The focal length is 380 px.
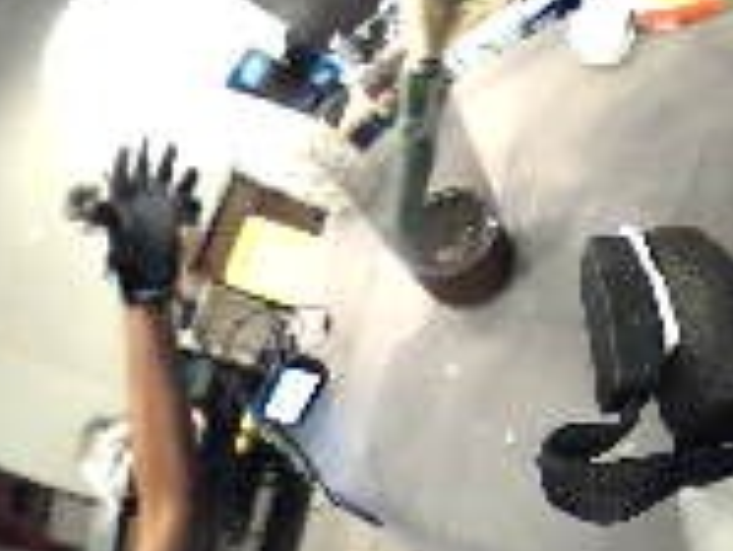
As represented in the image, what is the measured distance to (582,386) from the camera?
305 millimetres

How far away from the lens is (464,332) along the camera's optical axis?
1.508 ft

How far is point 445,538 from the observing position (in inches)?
14.00

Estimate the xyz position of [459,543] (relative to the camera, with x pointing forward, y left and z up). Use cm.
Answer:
(33.8, -9.3, -28.2)

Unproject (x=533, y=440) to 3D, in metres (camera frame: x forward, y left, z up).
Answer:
(0.325, -0.158, -0.159)

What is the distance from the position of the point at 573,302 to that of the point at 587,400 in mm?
99

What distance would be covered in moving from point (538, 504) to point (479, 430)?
105 mm

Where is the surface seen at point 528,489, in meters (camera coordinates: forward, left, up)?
(0.307, -0.149, -0.202)

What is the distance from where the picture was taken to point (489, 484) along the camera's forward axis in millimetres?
344

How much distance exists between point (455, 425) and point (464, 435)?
0.020 meters

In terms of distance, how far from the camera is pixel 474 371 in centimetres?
42.2

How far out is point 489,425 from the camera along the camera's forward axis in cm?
37.6

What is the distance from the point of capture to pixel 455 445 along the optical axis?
40.2cm

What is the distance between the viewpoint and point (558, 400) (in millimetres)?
320

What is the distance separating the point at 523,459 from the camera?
0.325 m
